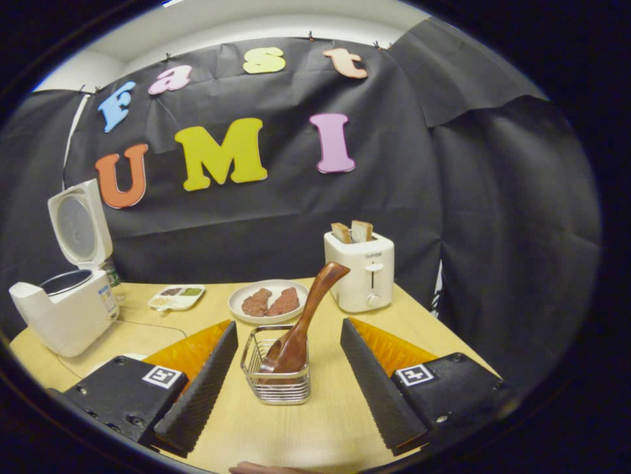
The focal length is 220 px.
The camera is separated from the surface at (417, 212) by 84.5 centimetres.
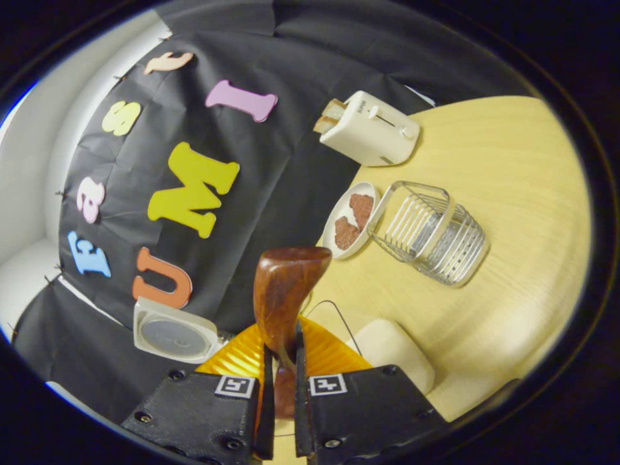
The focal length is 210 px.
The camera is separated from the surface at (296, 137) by 71.0 centimetres.
